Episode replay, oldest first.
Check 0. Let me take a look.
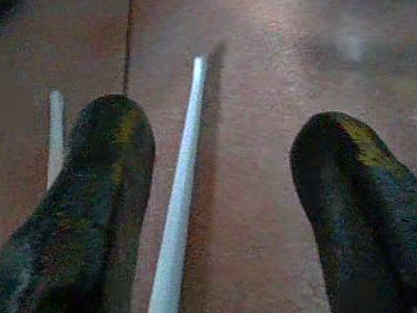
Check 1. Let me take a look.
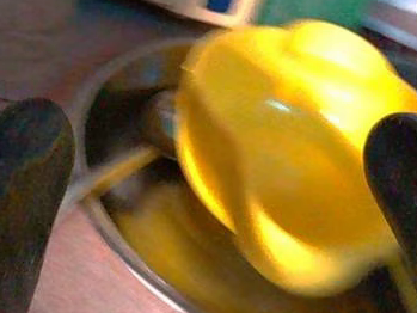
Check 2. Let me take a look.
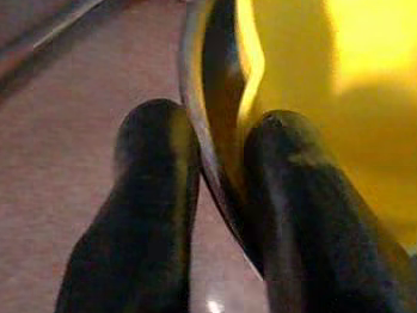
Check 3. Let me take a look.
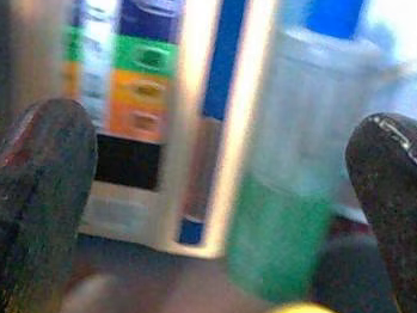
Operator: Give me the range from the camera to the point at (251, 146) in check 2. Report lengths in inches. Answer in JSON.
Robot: {"answer_in": 3.6}
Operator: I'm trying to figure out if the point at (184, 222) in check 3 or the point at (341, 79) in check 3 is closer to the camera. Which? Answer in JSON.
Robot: {"answer": "point at (341, 79) in check 3"}
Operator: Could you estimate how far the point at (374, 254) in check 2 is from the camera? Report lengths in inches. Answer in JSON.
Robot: {"answer_in": 2.5}
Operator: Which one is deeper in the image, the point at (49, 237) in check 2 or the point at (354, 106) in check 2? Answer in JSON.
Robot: {"answer": "point at (354, 106) in check 2"}
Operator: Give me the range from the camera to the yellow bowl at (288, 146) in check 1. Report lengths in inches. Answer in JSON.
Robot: {"answer_in": 6.5}
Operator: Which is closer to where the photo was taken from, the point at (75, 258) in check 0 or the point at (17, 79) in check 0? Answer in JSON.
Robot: {"answer": "point at (75, 258) in check 0"}
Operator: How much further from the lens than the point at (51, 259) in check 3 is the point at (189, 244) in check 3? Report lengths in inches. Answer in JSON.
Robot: {"answer_in": 9.4}
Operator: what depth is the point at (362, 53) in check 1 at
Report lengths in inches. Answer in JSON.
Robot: {"answer_in": 7.6}
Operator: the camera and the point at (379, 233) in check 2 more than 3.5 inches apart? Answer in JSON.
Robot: {"answer": false}
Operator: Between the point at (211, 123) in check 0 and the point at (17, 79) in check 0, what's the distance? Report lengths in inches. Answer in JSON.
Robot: {"answer_in": 3.7}
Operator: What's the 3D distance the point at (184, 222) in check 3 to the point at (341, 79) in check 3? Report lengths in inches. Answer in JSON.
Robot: {"answer_in": 5.0}
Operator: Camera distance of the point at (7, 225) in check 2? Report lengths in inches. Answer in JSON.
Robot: {"answer_in": 4.6}
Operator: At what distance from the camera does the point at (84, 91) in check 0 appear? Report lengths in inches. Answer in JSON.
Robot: {"answer_in": 7.4}
